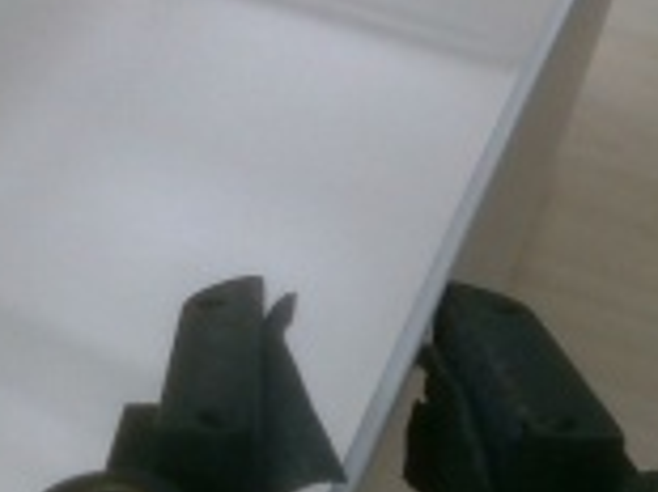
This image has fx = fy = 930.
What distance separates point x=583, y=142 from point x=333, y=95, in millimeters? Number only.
81

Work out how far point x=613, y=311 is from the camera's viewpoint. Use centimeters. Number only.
26.7

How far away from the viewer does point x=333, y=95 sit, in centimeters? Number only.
30.5

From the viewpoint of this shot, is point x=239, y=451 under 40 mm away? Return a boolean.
false

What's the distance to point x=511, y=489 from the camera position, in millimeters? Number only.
74

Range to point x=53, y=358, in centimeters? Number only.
25.4

